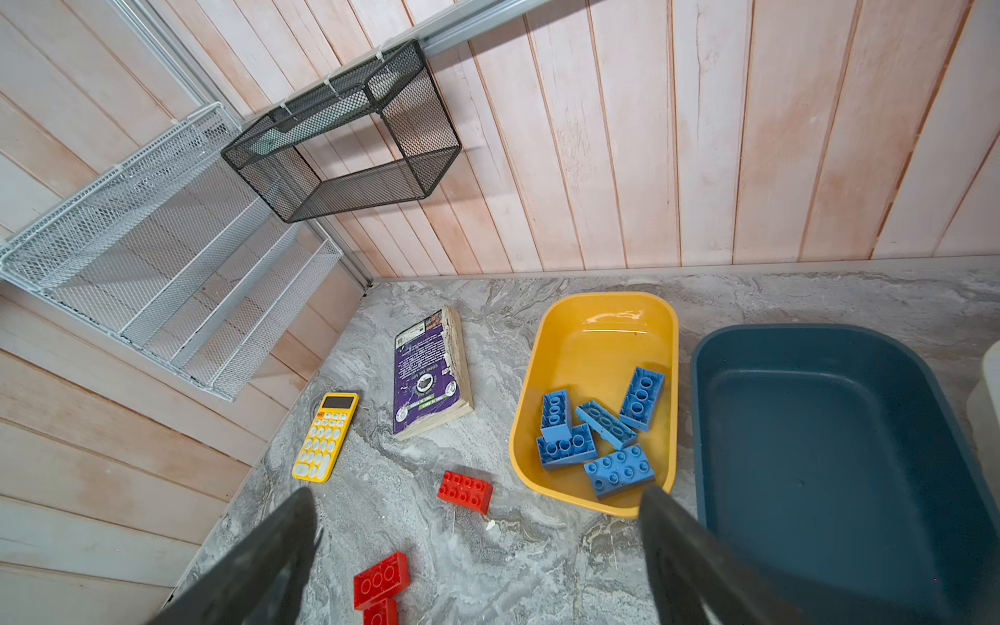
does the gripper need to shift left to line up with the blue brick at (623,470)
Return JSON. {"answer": false}
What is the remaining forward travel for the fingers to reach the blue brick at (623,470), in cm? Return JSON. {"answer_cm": 19.0}
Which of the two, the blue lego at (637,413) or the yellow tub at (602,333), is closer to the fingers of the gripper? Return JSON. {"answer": "blue lego"}
